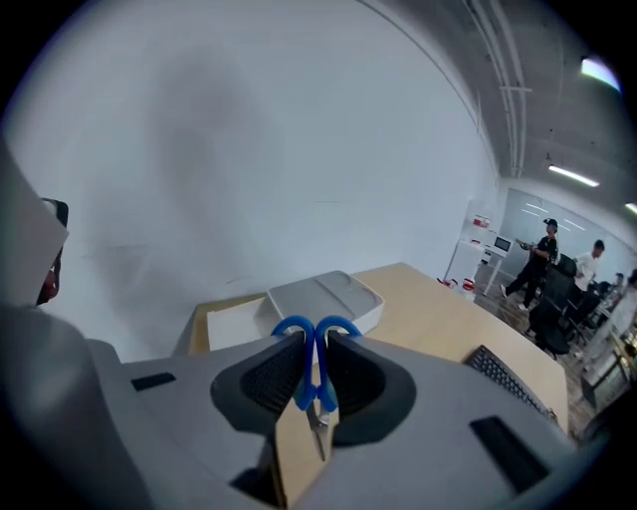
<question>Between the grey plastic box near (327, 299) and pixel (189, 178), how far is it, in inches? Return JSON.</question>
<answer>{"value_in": 18.0}</answer>
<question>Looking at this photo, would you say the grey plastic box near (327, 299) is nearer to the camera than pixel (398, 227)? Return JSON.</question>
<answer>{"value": true}</answer>
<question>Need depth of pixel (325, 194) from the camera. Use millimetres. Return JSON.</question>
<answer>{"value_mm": 459}</answer>
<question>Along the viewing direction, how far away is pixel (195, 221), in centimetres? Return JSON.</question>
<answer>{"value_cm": 32.4}</answer>
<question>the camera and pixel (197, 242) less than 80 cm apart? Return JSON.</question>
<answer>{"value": true}</answer>
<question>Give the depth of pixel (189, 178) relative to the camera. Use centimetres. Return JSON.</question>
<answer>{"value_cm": 27.8}</answer>
